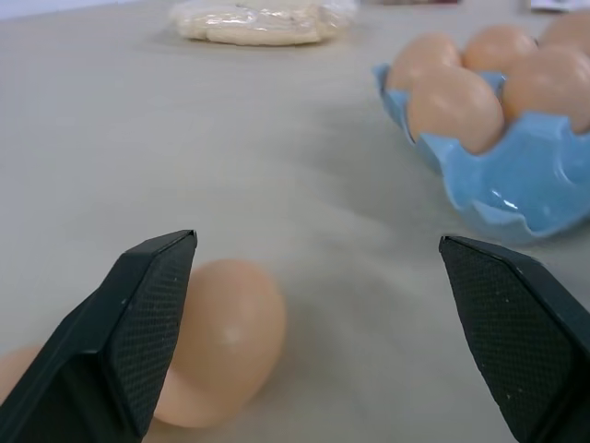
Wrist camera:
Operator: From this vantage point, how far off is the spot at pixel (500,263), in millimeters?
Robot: ~75 millimeters
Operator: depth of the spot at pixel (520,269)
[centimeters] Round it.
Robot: ~7 centimeters
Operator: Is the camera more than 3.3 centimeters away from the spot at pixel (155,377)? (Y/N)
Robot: Y
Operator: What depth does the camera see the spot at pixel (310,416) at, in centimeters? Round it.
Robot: ~10 centimeters
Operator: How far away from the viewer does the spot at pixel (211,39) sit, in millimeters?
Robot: ~400 millimeters
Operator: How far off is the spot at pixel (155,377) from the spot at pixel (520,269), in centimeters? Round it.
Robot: ~8 centimeters
